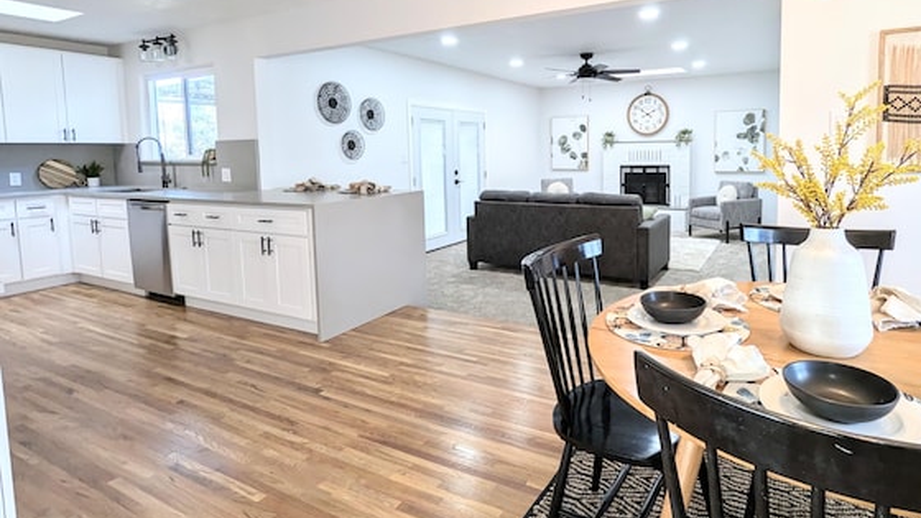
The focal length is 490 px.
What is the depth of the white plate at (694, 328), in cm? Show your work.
Edge pixels: (626, 316), (728, 325)
True size ≈ 29.8 cm
Apparent size = √((728 - 626)² + (325 - 316)²) = 102 px
Depth = focal length × true size / apparent size = 490 × 29.8 / 102 = 143.2 cm
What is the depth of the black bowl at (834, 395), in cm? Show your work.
Edge pixels: (782, 374), (898, 402)
True size ≈ 23.6 cm
Apparent size = √((898 - 782)² + (402 - 374)²) = 119 px
Depth = focal length × true size / apparent size = 490 × 23.6 / 119 = 97.2 cm
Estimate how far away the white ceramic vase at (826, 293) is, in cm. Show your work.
Edge pixels: (826, 228), (826, 358)
True size ≈ 31.0 cm
Apparent size = 358 - 228 = 130 px
Depth = focal length × true size / apparent size = 490 × 31.0 / 130 = 116.8 cm
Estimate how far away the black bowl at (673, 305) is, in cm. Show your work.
Edge pixels: (640, 303), (706, 303)
True size ≈ 20.1 cm
Apparent size = 706 - 640 = 66 px
Depth = focal length × true size / apparent size = 490 × 20.1 / 66 = 149.2 cm
